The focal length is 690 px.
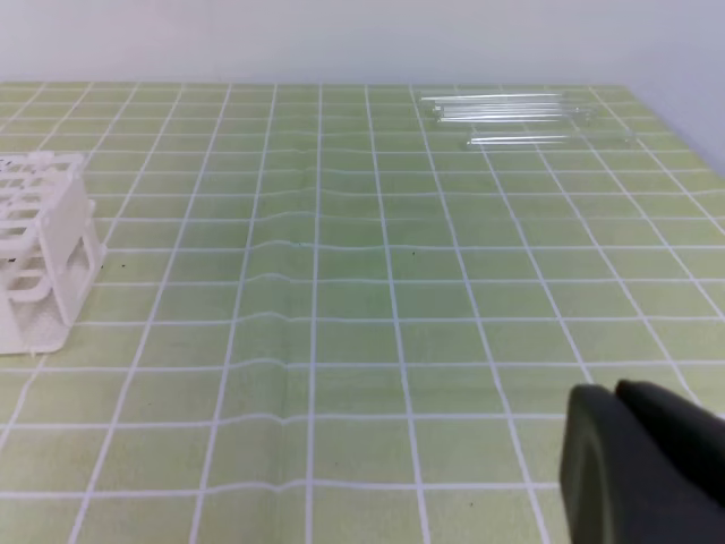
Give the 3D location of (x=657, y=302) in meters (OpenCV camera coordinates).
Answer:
(0.183, 0.007, 0.414)

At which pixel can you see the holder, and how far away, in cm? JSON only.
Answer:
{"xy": [40, 251], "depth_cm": 35.2}

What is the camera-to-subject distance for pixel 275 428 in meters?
0.321

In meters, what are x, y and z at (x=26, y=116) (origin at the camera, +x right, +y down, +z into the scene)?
(-0.294, -0.159, 0.631)

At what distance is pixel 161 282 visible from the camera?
0.418 meters

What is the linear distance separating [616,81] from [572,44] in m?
0.065

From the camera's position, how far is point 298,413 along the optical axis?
0.329 metres

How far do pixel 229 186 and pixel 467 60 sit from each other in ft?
1.085

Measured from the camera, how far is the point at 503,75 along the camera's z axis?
28.70 inches

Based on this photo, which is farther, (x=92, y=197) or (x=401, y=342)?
(x=92, y=197)

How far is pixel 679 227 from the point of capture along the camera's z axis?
490 mm

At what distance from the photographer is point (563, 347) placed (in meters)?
0.376

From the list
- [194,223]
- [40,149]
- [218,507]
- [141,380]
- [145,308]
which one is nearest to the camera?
[218,507]

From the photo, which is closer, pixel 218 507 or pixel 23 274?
pixel 218 507

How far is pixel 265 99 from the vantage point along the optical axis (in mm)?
683

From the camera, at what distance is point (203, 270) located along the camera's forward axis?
42.9 cm

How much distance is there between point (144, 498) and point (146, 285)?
16.0 cm

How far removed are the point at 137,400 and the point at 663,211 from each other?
1.286ft
